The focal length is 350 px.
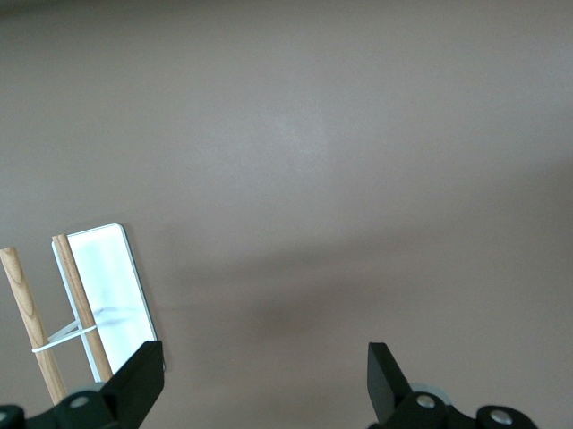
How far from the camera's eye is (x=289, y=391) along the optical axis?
53.4 cm

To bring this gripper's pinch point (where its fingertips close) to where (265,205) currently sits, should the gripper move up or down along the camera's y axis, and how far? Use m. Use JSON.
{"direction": "up", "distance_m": 0.082}

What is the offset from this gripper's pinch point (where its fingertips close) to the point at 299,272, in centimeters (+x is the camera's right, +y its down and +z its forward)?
(2.6, 1.8, 35.2)

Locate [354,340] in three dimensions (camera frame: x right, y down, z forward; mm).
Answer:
(98, 187, 526)

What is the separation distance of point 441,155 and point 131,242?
472 mm

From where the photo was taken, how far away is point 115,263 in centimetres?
51.4

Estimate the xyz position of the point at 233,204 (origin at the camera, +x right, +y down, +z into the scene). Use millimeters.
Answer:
(-82, -21, 507)

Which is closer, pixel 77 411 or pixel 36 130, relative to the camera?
pixel 77 411

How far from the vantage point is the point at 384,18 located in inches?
18.95

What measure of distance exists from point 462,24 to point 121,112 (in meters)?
0.50

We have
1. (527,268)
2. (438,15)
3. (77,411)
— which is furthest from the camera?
(527,268)

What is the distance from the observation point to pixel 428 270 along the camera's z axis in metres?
0.52

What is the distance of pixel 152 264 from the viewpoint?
51.6 centimetres

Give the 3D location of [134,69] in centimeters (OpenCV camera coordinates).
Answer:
(-22.0, -21.2, 49.0)

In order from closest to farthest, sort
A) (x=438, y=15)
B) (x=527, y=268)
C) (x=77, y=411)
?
(x=77, y=411) < (x=438, y=15) < (x=527, y=268)

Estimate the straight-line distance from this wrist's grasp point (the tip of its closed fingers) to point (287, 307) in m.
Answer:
0.36

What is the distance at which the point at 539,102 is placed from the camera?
0.49 metres

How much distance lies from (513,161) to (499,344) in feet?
0.91

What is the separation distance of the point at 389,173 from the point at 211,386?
16.58 inches

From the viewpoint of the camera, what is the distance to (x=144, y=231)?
512mm

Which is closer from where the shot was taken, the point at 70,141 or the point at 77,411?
the point at 77,411

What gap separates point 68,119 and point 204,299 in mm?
329

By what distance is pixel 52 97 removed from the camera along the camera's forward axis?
49.4 centimetres

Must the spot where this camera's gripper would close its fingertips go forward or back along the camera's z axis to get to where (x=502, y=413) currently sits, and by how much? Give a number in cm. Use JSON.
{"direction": "back", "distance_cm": 6.9}

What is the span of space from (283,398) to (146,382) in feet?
1.51

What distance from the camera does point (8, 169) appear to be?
0.50 metres
